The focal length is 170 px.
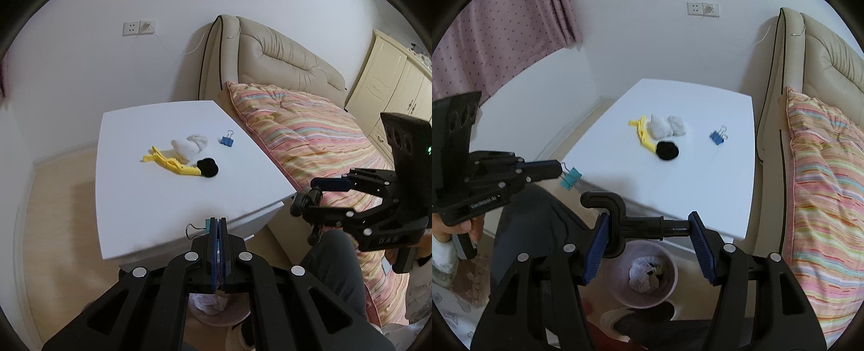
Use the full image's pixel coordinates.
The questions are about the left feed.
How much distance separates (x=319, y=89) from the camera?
961mm

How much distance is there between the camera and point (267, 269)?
0.066 m

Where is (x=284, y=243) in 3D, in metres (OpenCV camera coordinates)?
(0.279, 0.253, 0.626)

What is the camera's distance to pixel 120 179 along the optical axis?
237 millimetres

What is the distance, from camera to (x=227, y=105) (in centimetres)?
72.3

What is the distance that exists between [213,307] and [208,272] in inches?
23.15

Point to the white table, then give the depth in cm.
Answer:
[140, 194], 22.9 cm

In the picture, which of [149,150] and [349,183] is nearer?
[349,183]

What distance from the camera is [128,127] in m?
0.327

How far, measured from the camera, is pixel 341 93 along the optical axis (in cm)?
120.9

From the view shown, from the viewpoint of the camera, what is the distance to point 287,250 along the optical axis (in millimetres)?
614

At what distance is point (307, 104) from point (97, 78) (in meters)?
1.173

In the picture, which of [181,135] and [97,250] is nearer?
[181,135]

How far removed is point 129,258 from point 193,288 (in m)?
0.191

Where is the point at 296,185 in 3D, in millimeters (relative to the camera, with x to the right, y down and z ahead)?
(257, 10, 496)

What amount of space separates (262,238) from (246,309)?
395 mm

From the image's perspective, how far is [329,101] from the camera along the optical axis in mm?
1050

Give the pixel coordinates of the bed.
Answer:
(310,135)
